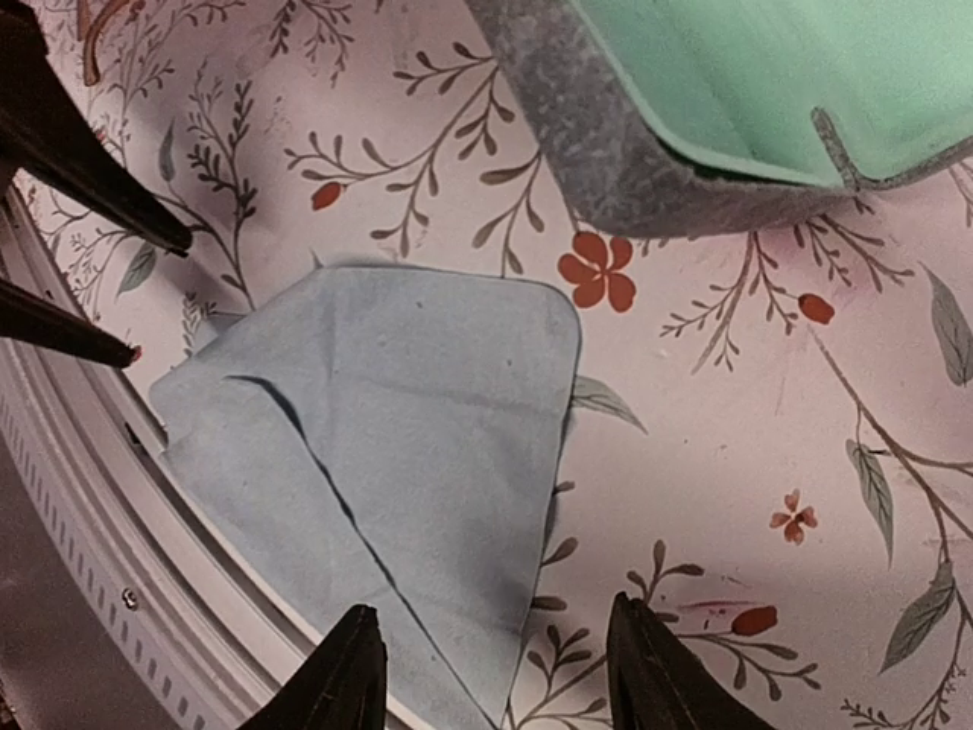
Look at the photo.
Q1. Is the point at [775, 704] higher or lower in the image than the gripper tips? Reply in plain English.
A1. In the image, the point at [775, 704] appears lower than the gripper tips.

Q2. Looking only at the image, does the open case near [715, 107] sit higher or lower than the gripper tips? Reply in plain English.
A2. The open case near [715, 107] is higher in the image.

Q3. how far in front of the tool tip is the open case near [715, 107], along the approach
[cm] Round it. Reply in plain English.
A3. Roughly 5 centimetres ahead of the tips.

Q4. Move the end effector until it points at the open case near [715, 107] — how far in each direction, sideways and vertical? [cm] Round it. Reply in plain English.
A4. Translate 5 centimetres right and 10 centimetres up.

